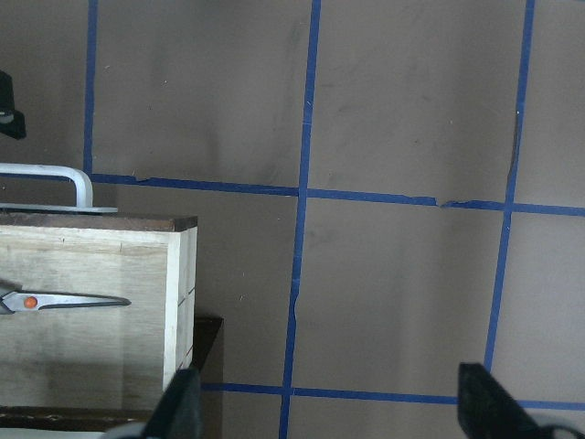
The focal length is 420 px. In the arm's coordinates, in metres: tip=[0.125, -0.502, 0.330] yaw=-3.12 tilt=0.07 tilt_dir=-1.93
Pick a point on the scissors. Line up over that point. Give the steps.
Scissors: pixel (15, 301)
Spot straight below the gripper: (300, 258)
Gap right in the image ≈ -0.247 m
Gap up in the image ≈ -0.015 m
Image right, in the arm's axes = (cos(yaw), sin(yaw)) = (cos(-3.12), sin(-3.12)) = (-1.000, -0.022)
Image up, in the arm's axes = (-sin(yaw), cos(yaw)) = (0.022, -1.000)
Move = gap right · image right + gap up · image up = -0.247 · (-1.000, -0.022) + (-0.015) · (0.022, -1.000) = (0.247, 0.020) m
New position = tip + move = (0.125, -0.502) + (0.247, 0.020) = (0.372, -0.482) m
Distance to move = √(0.247² + 0.020²) = 0.248 m
Lined up already (within 0.02 m)? 0.248 ≥ 0.02, so no
